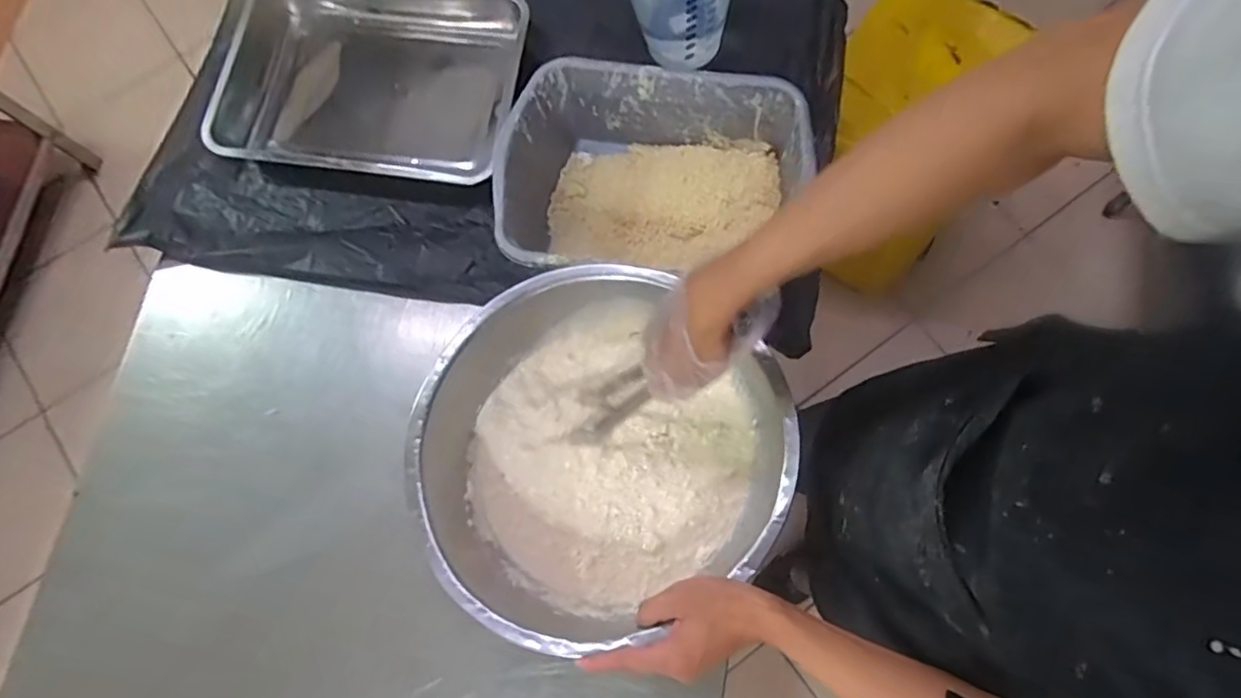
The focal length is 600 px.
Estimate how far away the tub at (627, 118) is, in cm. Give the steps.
Edge pixels: (492, 193), (804, 97)
Physical size ≈ 39.4 cm
Apparent size = √((804 − 492)² + (193 − 97)²) = 326 px
Distance from the camera = focal length × physical size ÷ apparent size = 600 × 39.4 ÷ 326 = 72.5 cm
